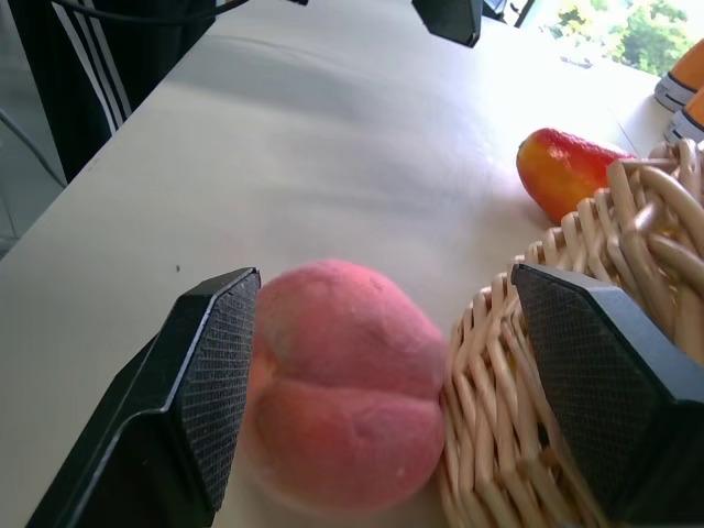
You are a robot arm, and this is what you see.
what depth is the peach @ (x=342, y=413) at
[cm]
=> 10.6 cm
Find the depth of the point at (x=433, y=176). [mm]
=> 285 mm
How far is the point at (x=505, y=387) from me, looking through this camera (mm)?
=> 111 mm
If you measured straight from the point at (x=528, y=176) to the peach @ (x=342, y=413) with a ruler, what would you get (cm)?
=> 22.2 cm
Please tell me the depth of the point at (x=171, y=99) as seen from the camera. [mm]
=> 269 mm
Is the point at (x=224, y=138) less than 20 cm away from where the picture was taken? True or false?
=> false
